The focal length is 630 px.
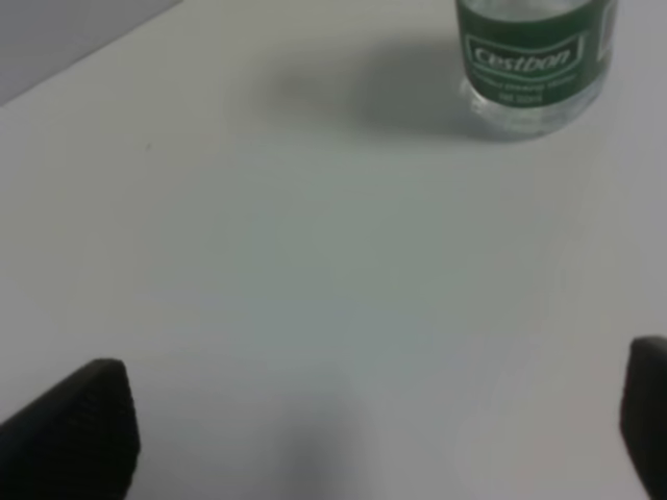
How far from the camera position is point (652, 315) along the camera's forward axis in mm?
213

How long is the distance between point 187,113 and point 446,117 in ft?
0.424

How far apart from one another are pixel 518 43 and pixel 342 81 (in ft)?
0.370

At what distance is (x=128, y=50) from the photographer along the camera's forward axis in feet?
1.146

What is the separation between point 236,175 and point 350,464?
0.138m

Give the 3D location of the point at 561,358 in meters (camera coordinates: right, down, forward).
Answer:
(0.077, 0.038, 0.215)

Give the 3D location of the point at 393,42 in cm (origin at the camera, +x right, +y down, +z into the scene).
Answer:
(2.9, -9.5, 29.6)

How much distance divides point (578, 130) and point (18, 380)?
25.3cm

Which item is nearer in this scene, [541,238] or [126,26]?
[541,238]

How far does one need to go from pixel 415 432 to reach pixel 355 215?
90 millimetres

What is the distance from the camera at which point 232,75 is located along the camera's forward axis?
317 mm

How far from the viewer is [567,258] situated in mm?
229

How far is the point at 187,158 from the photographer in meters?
0.302

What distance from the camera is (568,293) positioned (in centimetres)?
22.4

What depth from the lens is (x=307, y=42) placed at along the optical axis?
31.2 cm

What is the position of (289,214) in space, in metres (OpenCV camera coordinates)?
(-0.018, -0.013, 0.272)

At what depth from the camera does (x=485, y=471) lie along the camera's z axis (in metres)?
0.207

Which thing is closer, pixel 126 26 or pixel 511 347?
pixel 511 347

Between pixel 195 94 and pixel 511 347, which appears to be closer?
pixel 511 347

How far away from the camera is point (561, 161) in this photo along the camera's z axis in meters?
0.245
